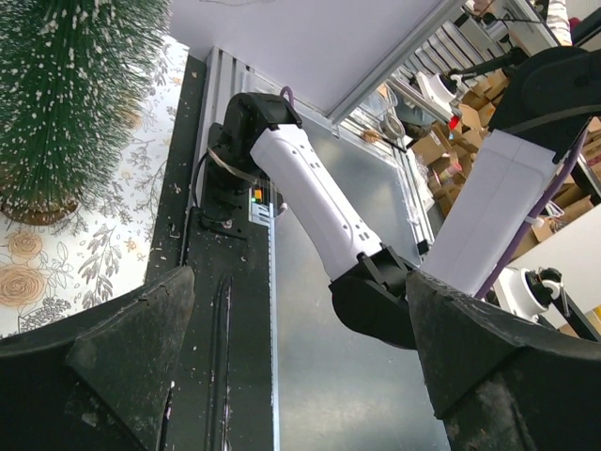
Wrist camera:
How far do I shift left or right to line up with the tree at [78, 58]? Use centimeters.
10.4 cm left or so.
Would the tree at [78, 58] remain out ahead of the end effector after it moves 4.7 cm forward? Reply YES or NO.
YES.
